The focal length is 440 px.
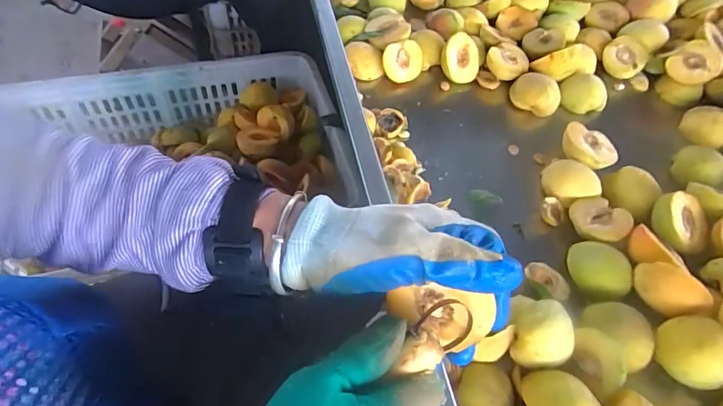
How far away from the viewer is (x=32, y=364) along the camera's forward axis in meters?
0.206

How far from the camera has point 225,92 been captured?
0.800 m

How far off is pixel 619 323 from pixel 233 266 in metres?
0.334

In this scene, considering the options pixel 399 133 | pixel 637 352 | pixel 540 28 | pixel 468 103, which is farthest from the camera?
pixel 540 28

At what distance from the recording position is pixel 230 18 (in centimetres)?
103.3

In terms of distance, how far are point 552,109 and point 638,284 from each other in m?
0.256

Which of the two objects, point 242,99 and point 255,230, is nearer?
point 255,230

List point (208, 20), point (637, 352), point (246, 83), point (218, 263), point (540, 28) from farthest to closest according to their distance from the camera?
point (208, 20), point (246, 83), point (540, 28), point (637, 352), point (218, 263)

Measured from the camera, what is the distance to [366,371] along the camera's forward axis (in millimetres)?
223

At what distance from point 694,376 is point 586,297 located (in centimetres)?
9.9

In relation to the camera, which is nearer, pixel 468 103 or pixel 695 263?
pixel 695 263

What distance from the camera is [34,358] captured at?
0.208 meters

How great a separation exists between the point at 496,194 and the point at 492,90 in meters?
0.185

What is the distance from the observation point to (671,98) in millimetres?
628

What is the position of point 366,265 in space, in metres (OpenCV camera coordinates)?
(0.003, 0.032, 0.226)

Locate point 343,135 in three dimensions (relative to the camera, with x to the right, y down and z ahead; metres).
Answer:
(-0.028, -0.106, 0.691)

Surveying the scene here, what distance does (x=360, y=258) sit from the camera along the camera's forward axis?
22.8cm

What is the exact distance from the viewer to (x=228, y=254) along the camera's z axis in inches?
10.02

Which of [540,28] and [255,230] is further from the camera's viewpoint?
[540,28]

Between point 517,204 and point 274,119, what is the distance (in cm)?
40.9

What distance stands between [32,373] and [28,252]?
0.338ft

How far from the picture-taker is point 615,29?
0.677 metres

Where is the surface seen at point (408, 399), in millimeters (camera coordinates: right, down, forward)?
(23, 98, 219)
